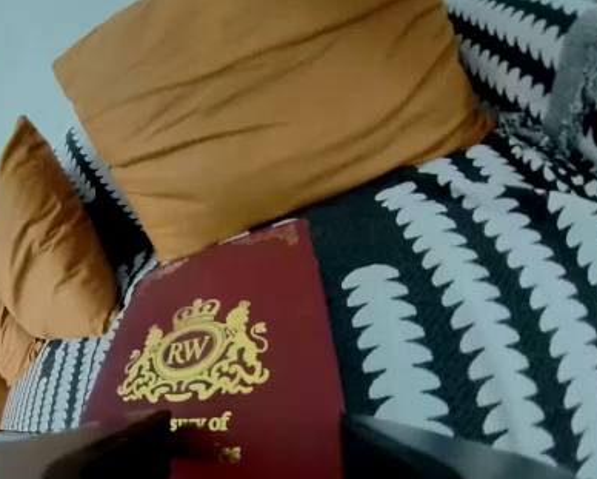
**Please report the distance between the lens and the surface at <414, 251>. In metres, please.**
The camera sees the surface at <414, 251> at a depth of 0.19 metres.

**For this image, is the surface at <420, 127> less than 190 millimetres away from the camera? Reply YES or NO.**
NO

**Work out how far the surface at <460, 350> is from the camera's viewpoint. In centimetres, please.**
Looking through the camera, the surface at <460, 350> is about 12 centimetres away.

